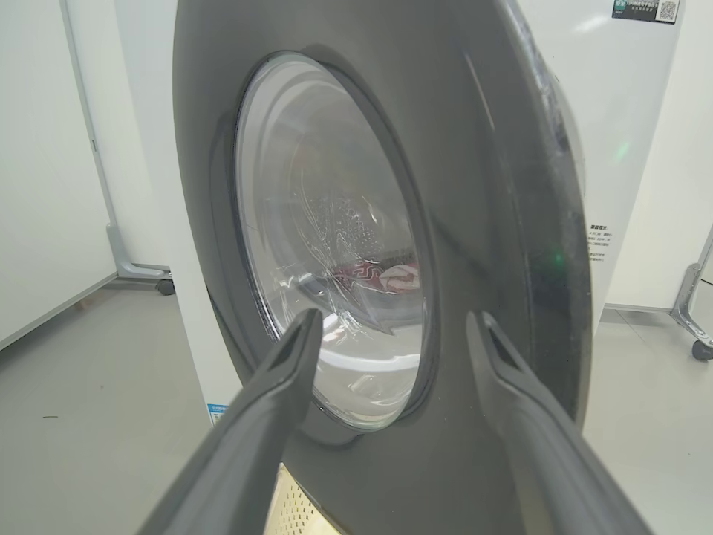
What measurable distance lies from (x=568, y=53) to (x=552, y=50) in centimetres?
1.6

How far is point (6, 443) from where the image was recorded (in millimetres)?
713

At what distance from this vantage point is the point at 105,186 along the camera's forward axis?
3.890 ft

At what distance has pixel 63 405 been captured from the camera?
0.811 m

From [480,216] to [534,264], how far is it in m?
0.024

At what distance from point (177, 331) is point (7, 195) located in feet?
1.612

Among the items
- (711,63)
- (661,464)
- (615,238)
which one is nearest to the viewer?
(615,238)

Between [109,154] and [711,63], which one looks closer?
[711,63]

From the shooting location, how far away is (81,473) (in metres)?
0.648

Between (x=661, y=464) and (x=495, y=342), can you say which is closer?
(x=495, y=342)

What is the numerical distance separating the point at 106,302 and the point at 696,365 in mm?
1763

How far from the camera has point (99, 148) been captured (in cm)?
113.6

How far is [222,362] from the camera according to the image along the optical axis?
56.8cm

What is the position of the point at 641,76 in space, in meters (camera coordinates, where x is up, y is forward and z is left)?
(0.193, 0.333, -0.285)

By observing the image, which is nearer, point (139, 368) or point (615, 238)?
point (615, 238)

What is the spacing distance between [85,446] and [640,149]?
39.30 inches

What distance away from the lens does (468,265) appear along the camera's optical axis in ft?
0.420

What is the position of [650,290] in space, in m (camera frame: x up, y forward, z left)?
(-0.068, 0.979, -0.883)

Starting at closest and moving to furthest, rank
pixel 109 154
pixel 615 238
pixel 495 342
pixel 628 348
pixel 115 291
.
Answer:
pixel 495 342 → pixel 615 238 → pixel 628 348 → pixel 109 154 → pixel 115 291

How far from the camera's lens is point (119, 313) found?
3.846 ft

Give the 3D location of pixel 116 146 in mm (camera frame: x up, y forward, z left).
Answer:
(345, 1125, 684)

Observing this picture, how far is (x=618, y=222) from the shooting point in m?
0.389

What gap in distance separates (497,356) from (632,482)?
750 mm
